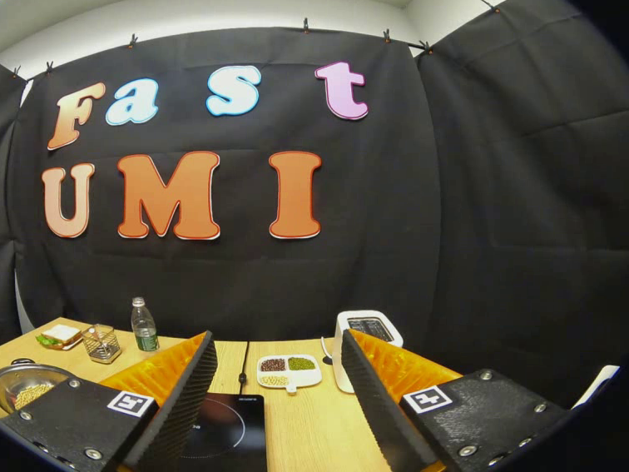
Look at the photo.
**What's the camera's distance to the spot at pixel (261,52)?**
The spot at pixel (261,52) sits about 731 millimetres away.

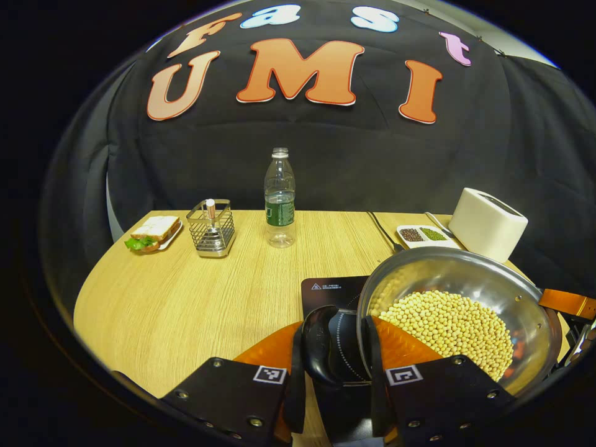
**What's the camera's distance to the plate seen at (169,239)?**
The plate seen at (169,239) sits about 416 millimetres away.

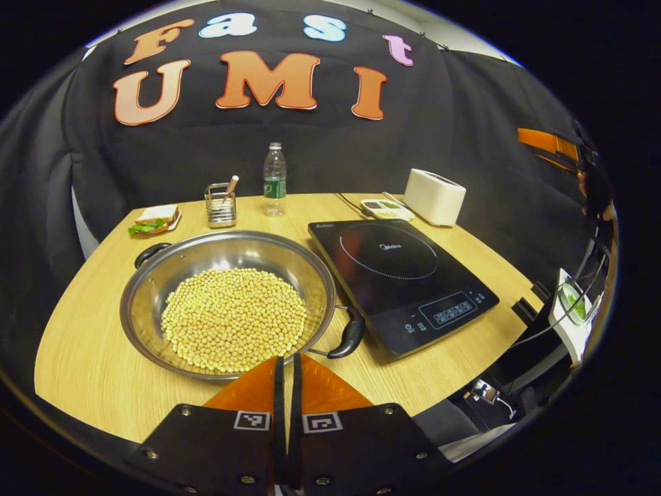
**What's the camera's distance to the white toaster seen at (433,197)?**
The white toaster seen at (433,197) sits about 634 millimetres away.

